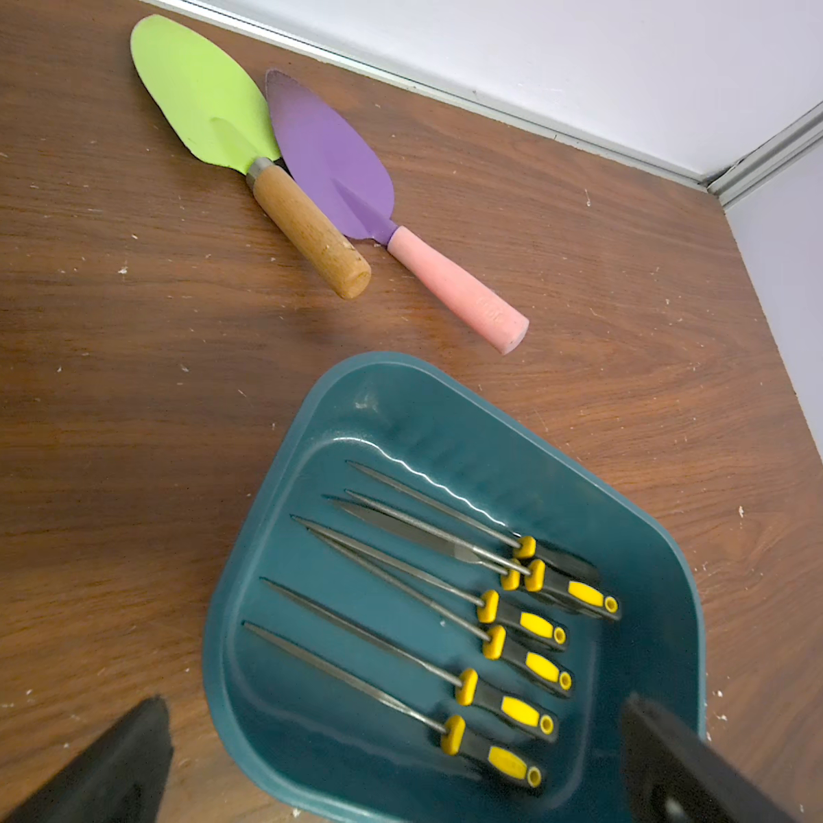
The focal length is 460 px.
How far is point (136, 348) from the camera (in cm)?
22.0
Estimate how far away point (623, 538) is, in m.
0.273
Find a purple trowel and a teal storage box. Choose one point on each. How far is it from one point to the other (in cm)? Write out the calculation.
Purple trowel: at (336, 167), depth ≈ 29.7 cm
Teal storage box: at (523, 492), depth ≈ 26.3 cm
Gap in the image plane ≈ 22.3 cm
Depth gap = 29.7 - 26.3 = 3.4 cm
Total distance = √(gap in the image plane² + depth gap²) = √(22.3² + 3.4²) = 22.6 cm
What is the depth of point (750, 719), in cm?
36.5
